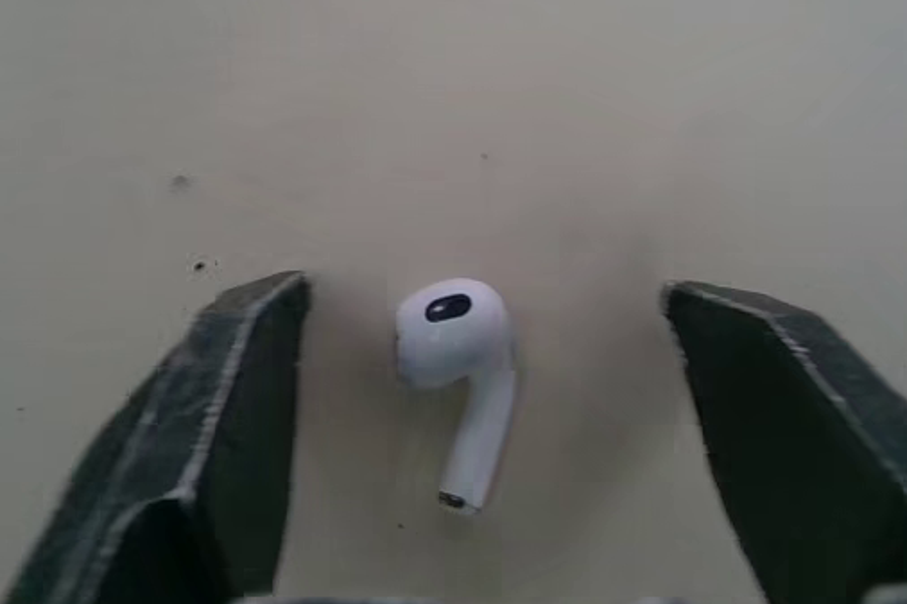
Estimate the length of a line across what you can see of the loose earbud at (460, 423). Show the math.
Real size ≈ 3.4 cm
Edge pixels: (451, 280), (466, 511)
Size in the image = √((466 - 451)² + (511 - 280)²) = 231 px
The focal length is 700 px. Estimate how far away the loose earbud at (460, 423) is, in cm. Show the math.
Distance from the camera = focal length · real size / size in the image = 700 · 3.4 / 231 = 10.3 cm
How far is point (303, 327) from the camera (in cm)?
10.4
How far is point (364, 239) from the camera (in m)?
0.108
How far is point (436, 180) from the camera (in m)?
0.109
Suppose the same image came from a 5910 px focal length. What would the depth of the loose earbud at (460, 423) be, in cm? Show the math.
Distance from the camera = focal length · real size / size in the image = 5910 · 3.4 / 231 = 87.0 cm
